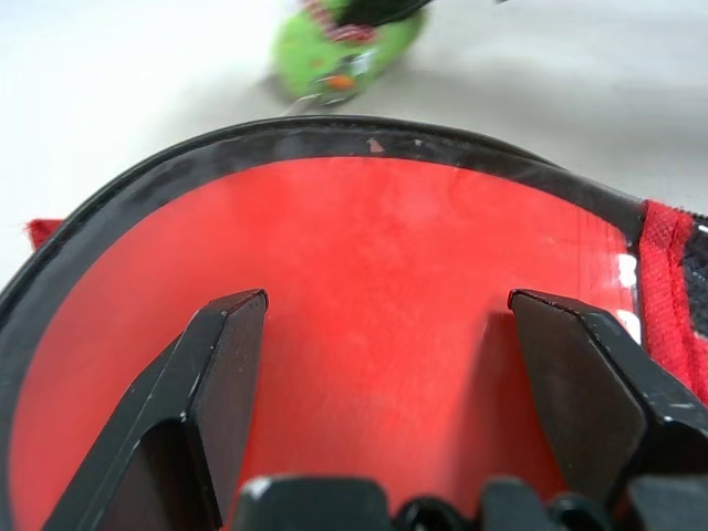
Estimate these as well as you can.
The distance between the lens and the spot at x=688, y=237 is 11.3 cm.
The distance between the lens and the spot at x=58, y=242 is 12.1 cm.
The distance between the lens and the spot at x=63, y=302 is 11.5 cm.
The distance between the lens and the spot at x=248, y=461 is 9.1 cm.
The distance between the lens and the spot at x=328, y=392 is 10.0 cm.
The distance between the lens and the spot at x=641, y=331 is 10.5 cm.
